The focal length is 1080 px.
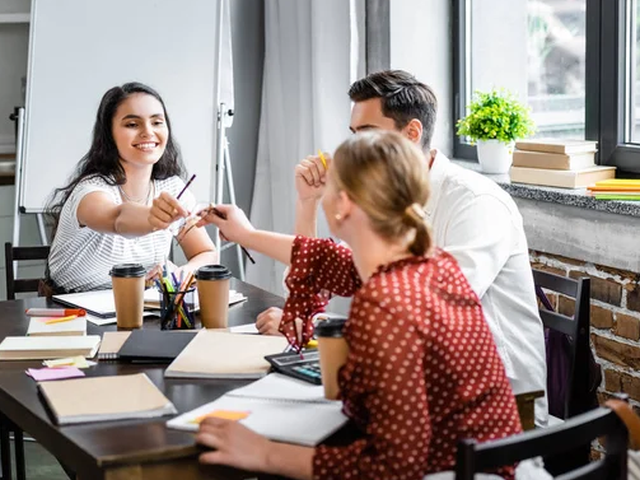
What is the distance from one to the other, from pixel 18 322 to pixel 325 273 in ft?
2.54

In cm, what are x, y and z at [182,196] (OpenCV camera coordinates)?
(-38, -12, 300)

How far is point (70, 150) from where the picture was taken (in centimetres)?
383

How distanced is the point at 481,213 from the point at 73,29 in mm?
2096

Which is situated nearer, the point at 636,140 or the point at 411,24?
the point at 636,140

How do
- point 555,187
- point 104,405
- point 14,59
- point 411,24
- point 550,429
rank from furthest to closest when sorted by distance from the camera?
point 14,59 > point 411,24 > point 555,187 > point 104,405 > point 550,429

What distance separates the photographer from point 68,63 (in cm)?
380

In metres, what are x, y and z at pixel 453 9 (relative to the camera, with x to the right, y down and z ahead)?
(0.47, -0.82, 3.85)

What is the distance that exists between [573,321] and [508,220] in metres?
0.24

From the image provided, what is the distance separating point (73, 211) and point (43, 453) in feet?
3.23

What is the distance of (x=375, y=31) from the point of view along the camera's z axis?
12.5 ft

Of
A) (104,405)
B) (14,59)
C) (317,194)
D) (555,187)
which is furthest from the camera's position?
(14,59)

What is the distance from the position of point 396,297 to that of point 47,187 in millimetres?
2604

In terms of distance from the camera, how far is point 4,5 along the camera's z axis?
4935 mm

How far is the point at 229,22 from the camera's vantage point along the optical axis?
4172 mm

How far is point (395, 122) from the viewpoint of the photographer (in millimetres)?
2385

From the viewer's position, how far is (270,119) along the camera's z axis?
170 inches

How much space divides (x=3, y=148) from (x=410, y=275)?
151 inches

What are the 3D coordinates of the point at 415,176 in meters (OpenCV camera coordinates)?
(0.13, -0.09, 1.51)

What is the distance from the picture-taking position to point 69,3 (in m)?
3.79

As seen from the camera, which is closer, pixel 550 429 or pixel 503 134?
pixel 550 429

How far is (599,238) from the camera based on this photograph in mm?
2846

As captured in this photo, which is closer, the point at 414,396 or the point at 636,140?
the point at 414,396
